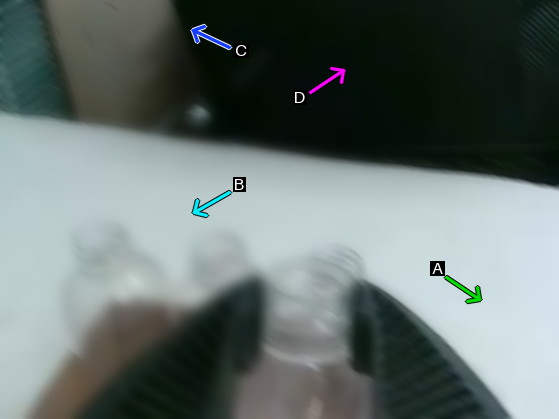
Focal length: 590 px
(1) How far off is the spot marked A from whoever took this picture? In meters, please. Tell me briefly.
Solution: Depth: 0.369 meters.
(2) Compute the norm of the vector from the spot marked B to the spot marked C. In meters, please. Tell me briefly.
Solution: ~0.208 meters
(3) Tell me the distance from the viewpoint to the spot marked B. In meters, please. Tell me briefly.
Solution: 0.467 meters or so.
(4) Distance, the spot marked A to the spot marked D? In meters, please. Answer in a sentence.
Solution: They're about 0.255 meters apart.
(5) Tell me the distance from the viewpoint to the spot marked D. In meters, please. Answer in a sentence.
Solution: Its depth is about 0.533 meters.
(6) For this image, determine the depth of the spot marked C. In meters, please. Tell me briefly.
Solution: 0.582 meters or so.
